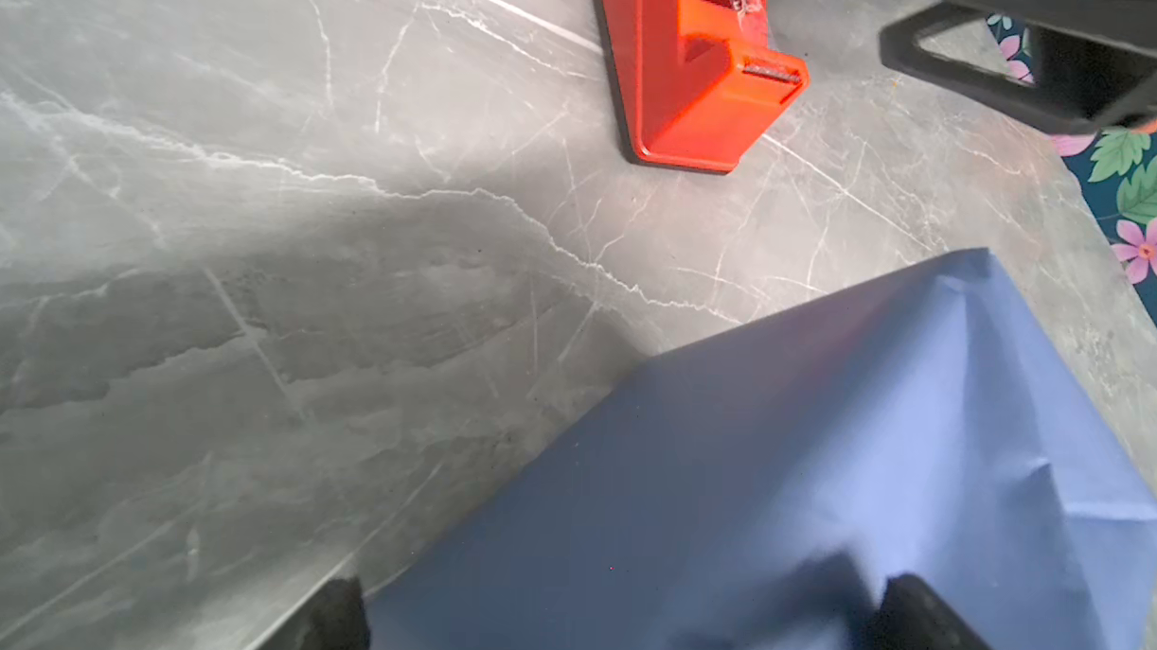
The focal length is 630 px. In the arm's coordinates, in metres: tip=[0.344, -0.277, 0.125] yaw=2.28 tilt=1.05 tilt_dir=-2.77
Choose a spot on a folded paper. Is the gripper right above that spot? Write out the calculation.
Folded paper: at (784, 513)
Going straight down, the gripper lands at: (619, 618)
Gap right in the image: about 0.019 m
Gap up in the image: about 0.013 m
Image right, in the arm's axes = (cos(yaw), sin(yaw)) = (cos(2.28), sin(2.28)) = (-0.651, 0.759)
Image up, in the arm's axes = (-sin(yaw), cos(yaw)) = (-0.759, -0.651)
Move = gap right * image right + gap up * image up = 0.019 * (-0.651, 0.759) + 0.013 * (-0.759, -0.651) = (-0.022, 0.006) m
New position = tip + move = (0.344, -0.277) + (-0.022, 0.006) = (0.322, -0.271) m
Distance to move = sqrt((-0.022)^2 + 0.006^2) = 0.023 m
Lined up (within 0.02 m)? 0.023 >= 0.02, so no
